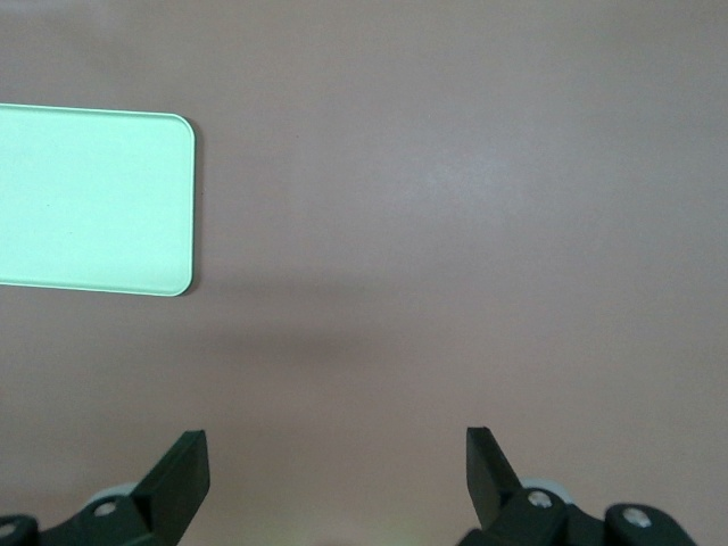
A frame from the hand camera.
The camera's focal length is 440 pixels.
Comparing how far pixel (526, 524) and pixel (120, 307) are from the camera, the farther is pixel (120, 307).
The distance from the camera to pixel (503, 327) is 65.3 cm.
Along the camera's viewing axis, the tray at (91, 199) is 65.0 cm out.
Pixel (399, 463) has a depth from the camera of 68.5 cm.
